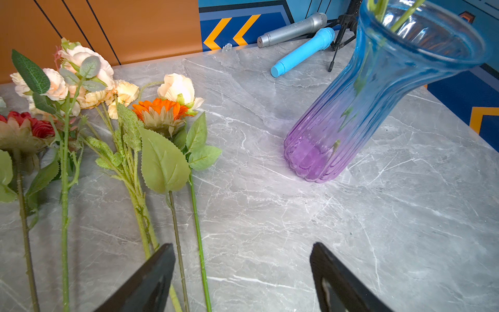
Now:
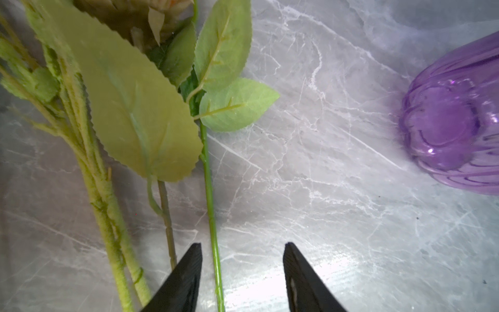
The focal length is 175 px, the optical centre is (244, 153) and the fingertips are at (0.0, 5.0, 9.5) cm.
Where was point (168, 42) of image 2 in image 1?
[174, 136]
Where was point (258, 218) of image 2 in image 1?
[221, 213]
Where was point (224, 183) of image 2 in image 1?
[202, 197]
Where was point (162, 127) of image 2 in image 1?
[173, 166]
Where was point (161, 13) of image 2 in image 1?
[173, 127]
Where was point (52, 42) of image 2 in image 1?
[128, 141]
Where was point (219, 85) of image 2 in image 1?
[196, 149]
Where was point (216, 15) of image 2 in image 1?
[194, 125]
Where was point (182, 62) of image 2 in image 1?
[181, 143]
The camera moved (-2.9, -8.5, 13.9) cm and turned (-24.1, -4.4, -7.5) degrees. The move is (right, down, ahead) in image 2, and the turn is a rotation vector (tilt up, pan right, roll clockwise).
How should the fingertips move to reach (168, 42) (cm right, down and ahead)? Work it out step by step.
Same point in image 1: (174, 136)
Lens distortion: small
Corrected for the turn = (174, 136) rotated by (24.1, 4.4, 7.5) degrees = (188, 45)
Shift in x = 188 - 168 = 20 px
Pixels from centre = 188 - 244 = -56 px
Depth = (focal length × move right - pixels from centre × move ahead) / shift = (175 × (-2.9) - (-56) × 13.9) / 20 = (-507.5 - (-778.4)) / 20 = 270.9 / 20 = 13.5 cm
Right of the camera ≈ -5.9 cm
Down from the camera ≈ -8.0 cm
From the fingertips = (right, down, depth) - fingertips = (-5.9, -8.0, 13.5) - (0.0, 5.0, 9.5) = (-5.9, -13.0, 4.0) cm
If I closed now, would that point be between the fingertips? no
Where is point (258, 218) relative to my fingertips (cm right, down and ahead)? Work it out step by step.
Same point in image 1: (221, 213)
Lens distortion: small
Corrected for the turn = (221, 213) rotated by (24.1, 4.4, 7.5) degrees = (233, 135)
Shift in y = 135 - 218 = -83 px
Pixels from centre = 135 - 153 = -18 px
Depth = (focal length × move down - pixels from centre × move ahead) / shift = (175 × (-8.5) - (-18) × 13.9) / (-83) = (-1487.5 - (-250.2)) / (-83) = -1237.3 / (-83) = 14.9 cm
Right of the camera ≈ 1.2 cm
Down from the camera ≈ 5.2 cm
From the fingertips = (right, down, depth) - fingertips = (1.2, 5.2, 14.9) - (0.0, 5.0, 9.5) = (1.2, 0.2, 5.4) cm
If I closed now, would that point be between the fingertips? no
